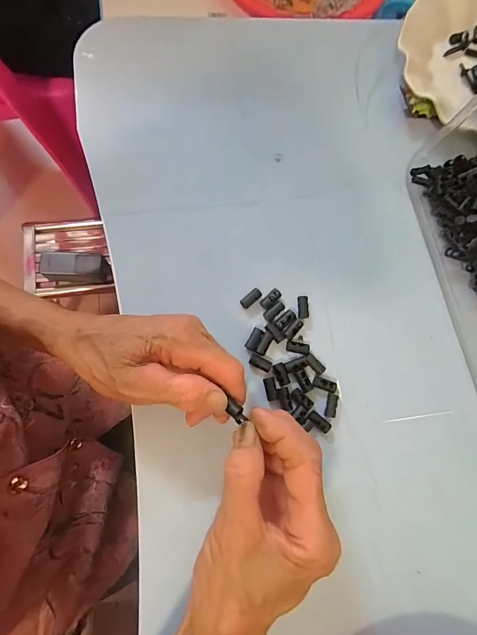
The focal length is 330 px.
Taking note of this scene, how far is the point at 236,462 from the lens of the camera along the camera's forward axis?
0.605ft

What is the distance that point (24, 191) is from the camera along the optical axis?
1112 millimetres

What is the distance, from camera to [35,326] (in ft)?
0.74

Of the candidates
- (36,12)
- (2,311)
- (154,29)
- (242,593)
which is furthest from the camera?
(36,12)

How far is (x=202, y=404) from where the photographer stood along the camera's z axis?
200mm

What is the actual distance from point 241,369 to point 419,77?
34.5 centimetres

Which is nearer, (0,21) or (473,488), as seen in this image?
(473,488)

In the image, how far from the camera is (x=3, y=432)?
27.5 cm

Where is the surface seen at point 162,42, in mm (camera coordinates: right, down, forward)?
(-74, -265, 322)

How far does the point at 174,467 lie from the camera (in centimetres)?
24.7

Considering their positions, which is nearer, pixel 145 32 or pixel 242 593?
pixel 242 593

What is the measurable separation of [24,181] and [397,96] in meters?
1.19

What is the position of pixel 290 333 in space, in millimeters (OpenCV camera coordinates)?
(42, 13, 269)

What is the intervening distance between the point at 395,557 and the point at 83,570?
0.930 ft

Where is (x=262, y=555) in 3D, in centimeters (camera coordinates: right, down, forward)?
(1.2, 12.1, 16.9)

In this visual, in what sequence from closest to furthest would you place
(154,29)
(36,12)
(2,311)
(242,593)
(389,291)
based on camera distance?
(242,593) → (2,311) → (154,29) → (389,291) → (36,12)

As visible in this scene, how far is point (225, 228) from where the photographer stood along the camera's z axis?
0.41 meters

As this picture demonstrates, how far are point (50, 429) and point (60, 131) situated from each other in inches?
21.69

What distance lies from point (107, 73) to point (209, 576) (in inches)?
16.19

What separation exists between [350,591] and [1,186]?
53.04 inches

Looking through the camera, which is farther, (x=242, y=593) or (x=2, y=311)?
(x=2, y=311)

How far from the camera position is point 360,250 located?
0.40 m

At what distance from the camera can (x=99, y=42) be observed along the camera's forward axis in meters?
0.31
